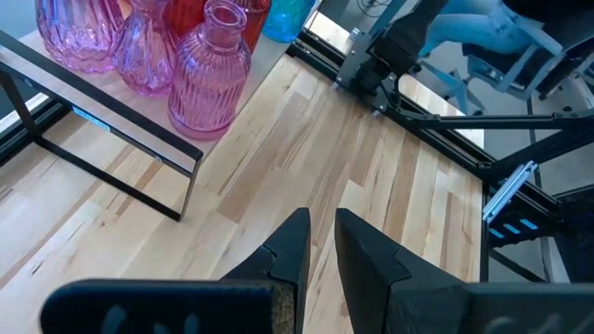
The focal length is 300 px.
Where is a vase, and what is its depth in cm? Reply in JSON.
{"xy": [213, 64], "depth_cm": 23.0}
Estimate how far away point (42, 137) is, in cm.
37.6
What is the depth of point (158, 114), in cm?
29.5
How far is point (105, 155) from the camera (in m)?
0.400
